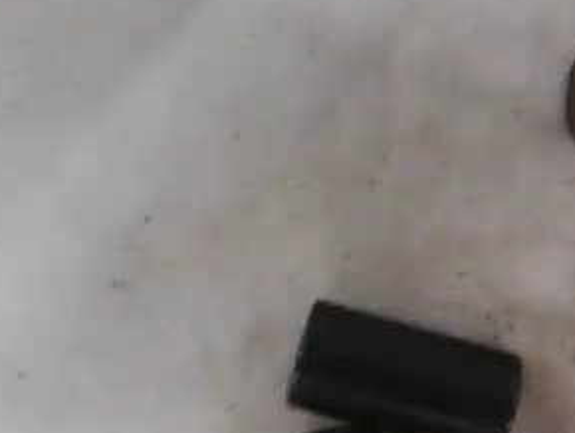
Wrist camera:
What is the distance between the camera and the spot at (284, 165), in inches? Number only.
=> 6.4
Between the spot at (572, 100) and the spot at (171, 74), what's the distance, in inches? Number only.
=> 2.6
The spot at (171, 74) is how far from the camera, in inches? Number only.
=> 6.5
Let me know the depth of the spot at (48, 197). Use inches. Number only.
=> 6.5
